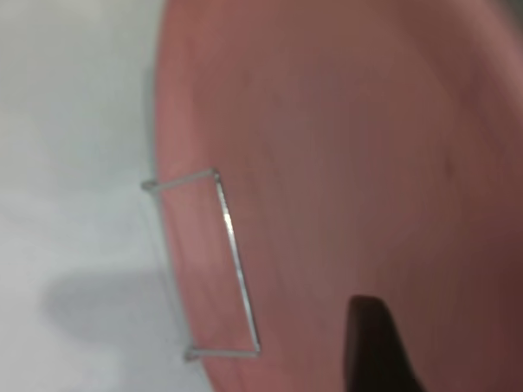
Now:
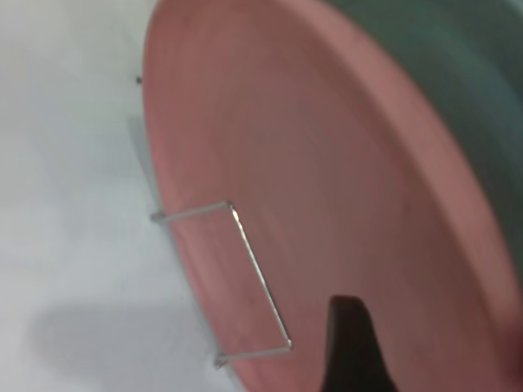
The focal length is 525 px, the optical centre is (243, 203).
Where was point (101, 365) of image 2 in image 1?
[94, 371]
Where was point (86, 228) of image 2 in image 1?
[90, 218]
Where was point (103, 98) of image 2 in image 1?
[122, 77]
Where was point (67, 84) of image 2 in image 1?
[84, 58]
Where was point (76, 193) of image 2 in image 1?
[83, 179]
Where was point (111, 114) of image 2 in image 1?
[129, 96]
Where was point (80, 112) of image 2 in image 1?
[95, 90]
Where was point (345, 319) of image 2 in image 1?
on the gripper
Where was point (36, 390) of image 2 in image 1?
out of view
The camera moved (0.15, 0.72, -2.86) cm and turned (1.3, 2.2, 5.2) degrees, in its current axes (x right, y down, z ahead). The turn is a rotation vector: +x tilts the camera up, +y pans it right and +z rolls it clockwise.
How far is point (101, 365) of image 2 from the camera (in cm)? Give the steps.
Same point in image 1: (94, 371)
Lens distortion: small
Without the rotation = (94, 371) rotated by (-1.3, -2.2, -5.2) degrees = (88, 400)
Shift in y = 400 - 365 = 35 px
Pixels from centre = 400 - 203 = 197 px
Depth = (focal length · move down - pixels from centre · move ahead) / shift = (525 · 0.72 - 197 · (-2.86)) / 35 = (378 - (-563.42)) / 35 = 941.42 / 35 = 26.9 cm
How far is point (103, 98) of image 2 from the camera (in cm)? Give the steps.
Same point in image 1: (122, 77)
Lens distortion: small
Without the rotation = (122, 77) rotated by (-1.3, -2.2, -5.2) degrees = (91, 101)
Shift in x = 91 - 103 = -12 px
Pixels from centre = 91 - 243 = -152 px
Depth = (focal length · move right - pixels from centre · move ahead) / shift = (525 · 0.15 - (-152) · (-2.86)) / (-12) = (78.75 - 434.72) / (-12) = -355.97 / (-12) = 29.7 cm
